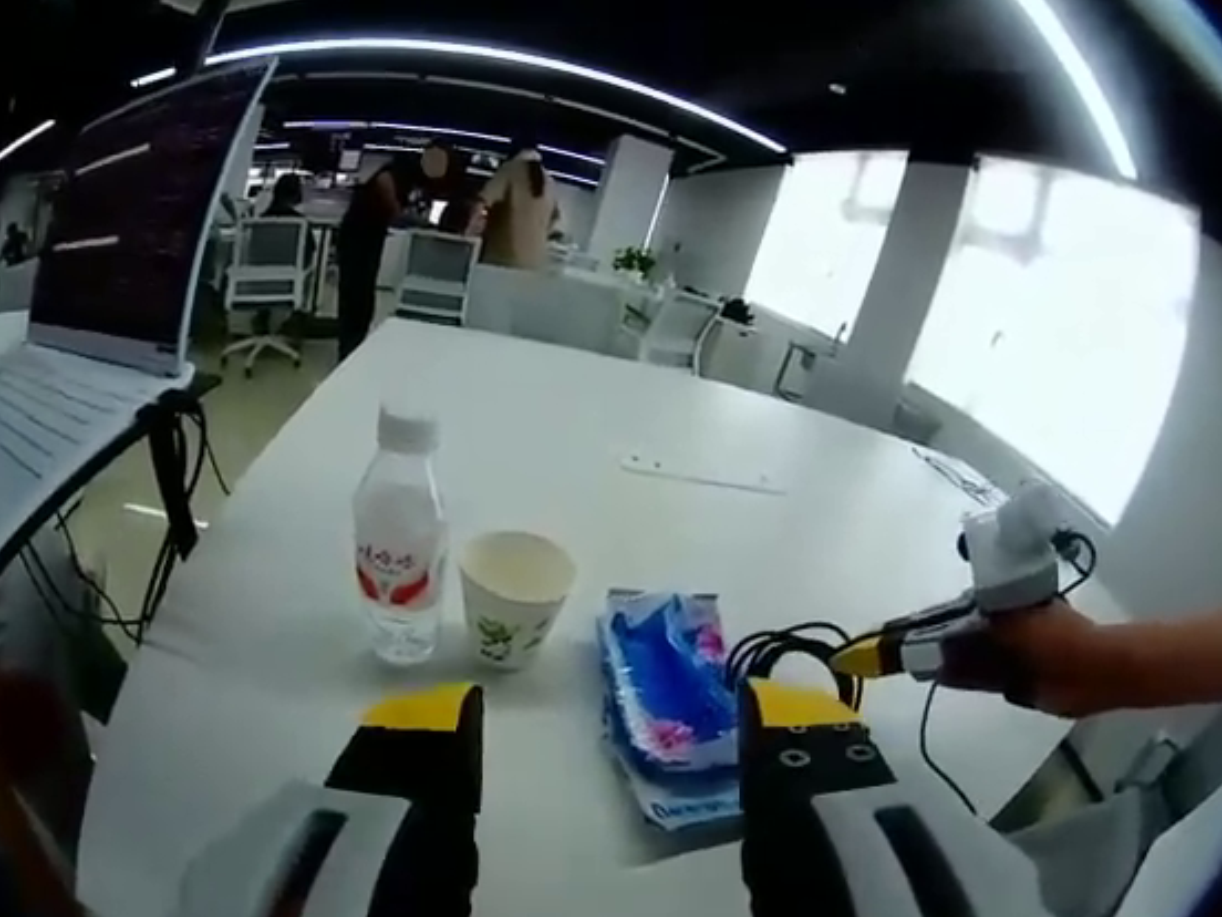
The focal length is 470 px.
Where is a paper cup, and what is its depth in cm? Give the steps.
Location: (516, 574)
Opposite edges: (461, 575), (554, 617)
Size in pixels = sqrt((554 - 461)^2 + (617 - 575)^2) = 102 px
Physical size ≈ 6.2 cm
Distance from the camera = focal length * physical size / size in pixels = 470 * 6.2 / 102 = 28.6 cm
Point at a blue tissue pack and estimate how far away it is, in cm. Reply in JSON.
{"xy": [669, 707], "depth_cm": 27.4}
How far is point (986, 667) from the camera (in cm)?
22.1
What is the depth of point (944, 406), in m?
2.307
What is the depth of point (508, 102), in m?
4.204
